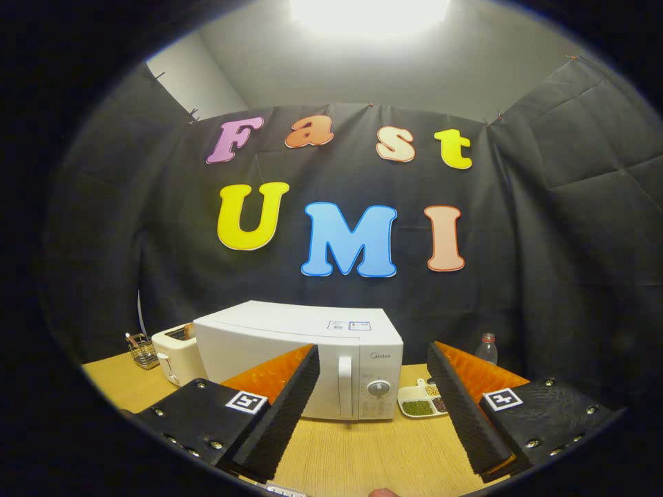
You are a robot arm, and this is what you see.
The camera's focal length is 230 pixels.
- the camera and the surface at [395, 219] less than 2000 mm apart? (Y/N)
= Y
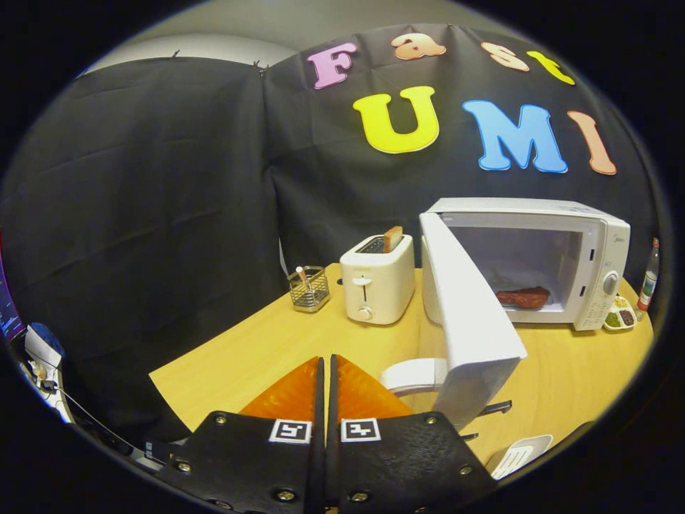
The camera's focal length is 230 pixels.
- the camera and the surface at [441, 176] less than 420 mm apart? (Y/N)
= N
